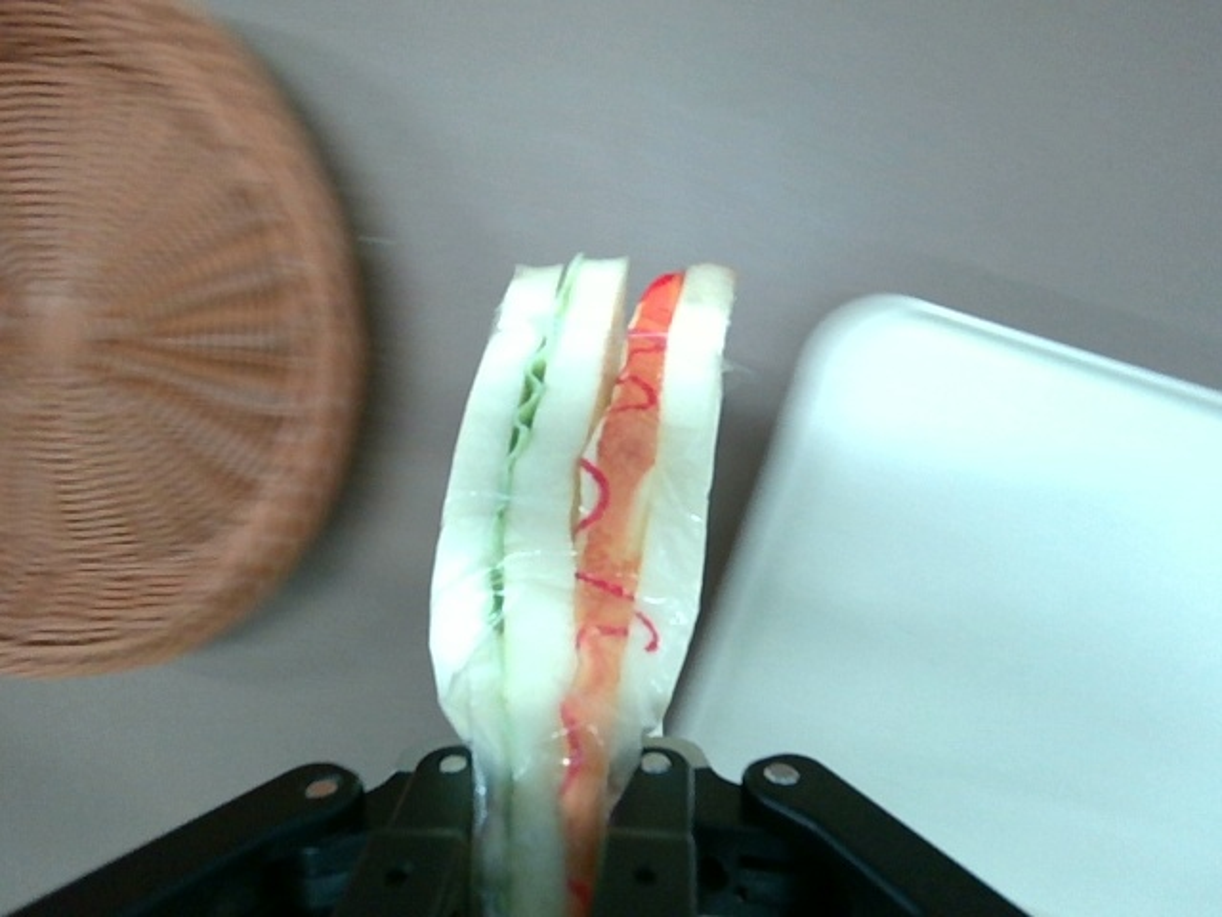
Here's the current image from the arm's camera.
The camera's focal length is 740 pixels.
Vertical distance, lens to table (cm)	31.7
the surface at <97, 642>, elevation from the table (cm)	5.1
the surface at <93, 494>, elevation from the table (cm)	1.5
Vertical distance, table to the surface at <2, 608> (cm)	3.9
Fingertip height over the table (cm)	17.0
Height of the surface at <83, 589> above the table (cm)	2.7
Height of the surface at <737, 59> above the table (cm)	0.0
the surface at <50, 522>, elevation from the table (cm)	1.5
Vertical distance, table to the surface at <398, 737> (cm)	0.0
